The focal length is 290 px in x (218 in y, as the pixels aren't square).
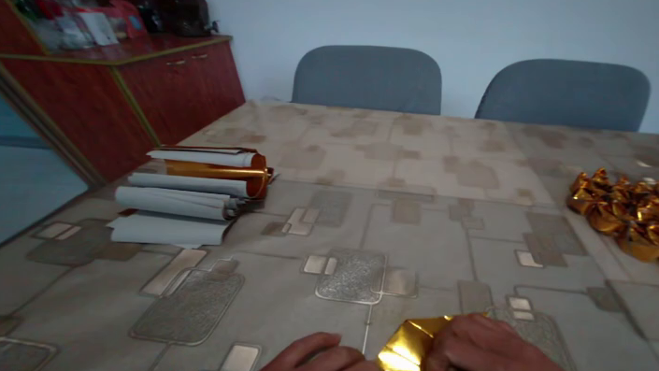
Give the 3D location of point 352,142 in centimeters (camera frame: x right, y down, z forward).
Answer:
(4.9, -11.4, 58.0)

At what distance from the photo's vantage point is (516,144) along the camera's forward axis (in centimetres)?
56.3

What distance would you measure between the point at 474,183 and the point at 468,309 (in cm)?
26.6

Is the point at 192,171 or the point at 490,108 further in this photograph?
the point at 490,108

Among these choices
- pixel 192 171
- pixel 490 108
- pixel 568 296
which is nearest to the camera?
pixel 568 296

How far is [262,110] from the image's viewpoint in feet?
2.437

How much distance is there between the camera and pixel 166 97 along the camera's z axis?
1275mm

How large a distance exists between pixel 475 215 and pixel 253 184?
323mm

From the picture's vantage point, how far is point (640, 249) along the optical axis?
295mm

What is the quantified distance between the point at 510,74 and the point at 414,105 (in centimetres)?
24.9

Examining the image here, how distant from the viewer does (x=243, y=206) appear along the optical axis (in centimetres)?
40.9

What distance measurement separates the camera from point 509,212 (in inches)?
15.16

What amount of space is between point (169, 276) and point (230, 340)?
11.0cm

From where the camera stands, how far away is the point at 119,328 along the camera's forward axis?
0.280 metres

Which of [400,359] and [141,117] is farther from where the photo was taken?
[141,117]

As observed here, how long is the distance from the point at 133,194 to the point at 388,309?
0.320 metres

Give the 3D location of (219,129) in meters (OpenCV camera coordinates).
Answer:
(-0.221, -0.153, 0.642)

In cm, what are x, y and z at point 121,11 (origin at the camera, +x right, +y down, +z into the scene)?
(-87.3, -98.9, 139.9)

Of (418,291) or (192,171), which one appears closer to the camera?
(418,291)

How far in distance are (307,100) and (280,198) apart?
487mm

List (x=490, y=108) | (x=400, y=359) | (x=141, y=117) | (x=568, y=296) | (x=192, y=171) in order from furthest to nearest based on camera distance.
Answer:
(x=141, y=117) → (x=490, y=108) → (x=192, y=171) → (x=568, y=296) → (x=400, y=359)

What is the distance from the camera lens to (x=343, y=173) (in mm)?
488

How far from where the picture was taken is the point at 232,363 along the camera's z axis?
246mm
